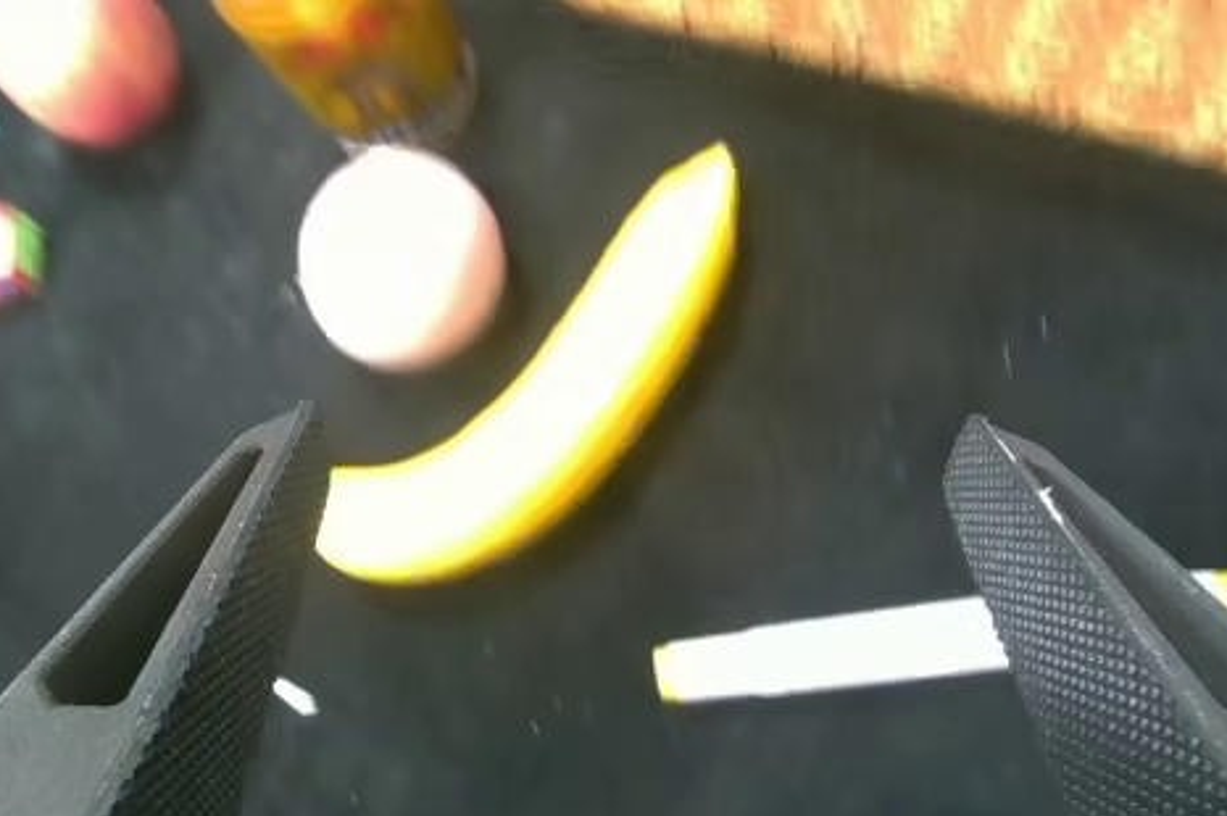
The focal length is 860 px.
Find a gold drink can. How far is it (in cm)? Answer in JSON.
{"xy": [372, 56], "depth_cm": 27.7}
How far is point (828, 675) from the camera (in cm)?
23.8
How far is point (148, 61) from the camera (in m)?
0.334
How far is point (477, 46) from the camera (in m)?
0.328
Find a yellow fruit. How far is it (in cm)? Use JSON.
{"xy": [430, 514], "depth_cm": 26.0}
